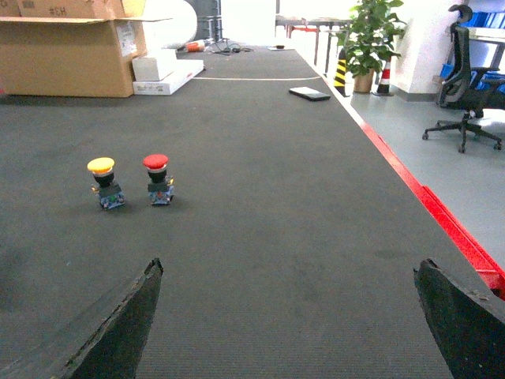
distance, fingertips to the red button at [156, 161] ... 0.430 m.
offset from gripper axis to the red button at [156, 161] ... Left: 0.171 m, down: 0.129 m.
